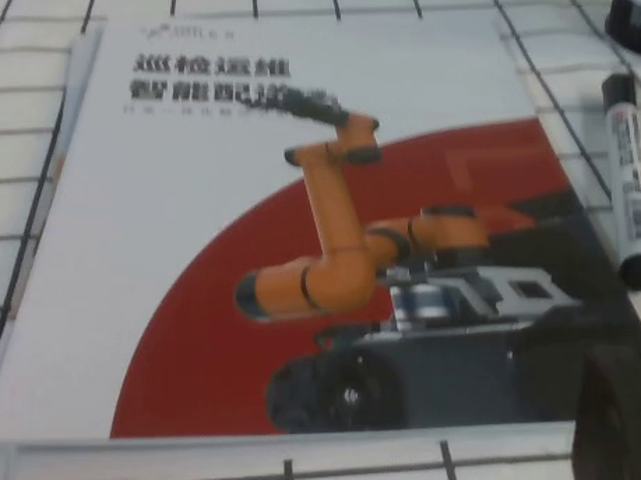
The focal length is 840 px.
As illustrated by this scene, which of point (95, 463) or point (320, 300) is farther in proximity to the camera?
point (320, 300)

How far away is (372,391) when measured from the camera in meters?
0.27

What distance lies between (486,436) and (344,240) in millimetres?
99

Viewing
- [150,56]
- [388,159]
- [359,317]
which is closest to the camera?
[359,317]

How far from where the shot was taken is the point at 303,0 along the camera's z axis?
50.8 cm

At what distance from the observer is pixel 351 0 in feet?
1.67

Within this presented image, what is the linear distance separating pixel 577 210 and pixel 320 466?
0.16 m

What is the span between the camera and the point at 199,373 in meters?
0.27

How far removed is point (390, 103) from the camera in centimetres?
40.8

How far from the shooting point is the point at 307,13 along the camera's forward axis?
496 millimetres

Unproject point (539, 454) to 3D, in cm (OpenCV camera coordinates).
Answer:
(6.6, 6.5, 25.6)

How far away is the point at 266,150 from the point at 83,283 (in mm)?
109

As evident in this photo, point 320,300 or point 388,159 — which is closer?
point 320,300

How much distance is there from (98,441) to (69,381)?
0.03 m

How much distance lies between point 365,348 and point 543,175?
129 mm

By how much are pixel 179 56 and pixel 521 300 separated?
0.754ft

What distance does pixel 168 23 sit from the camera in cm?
46.6

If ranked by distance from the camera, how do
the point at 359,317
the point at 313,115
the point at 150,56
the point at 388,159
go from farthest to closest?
the point at 150,56 > the point at 313,115 > the point at 388,159 > the point at 359,317

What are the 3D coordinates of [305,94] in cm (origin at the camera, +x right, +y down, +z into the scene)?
(-0.8, -7.2, 41.4)

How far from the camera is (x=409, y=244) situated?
325 mm

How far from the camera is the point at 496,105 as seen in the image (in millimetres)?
406

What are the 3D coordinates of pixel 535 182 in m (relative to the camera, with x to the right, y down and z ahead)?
(0.091, -0.025, 0.358)

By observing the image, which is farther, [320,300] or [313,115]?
[313,115]
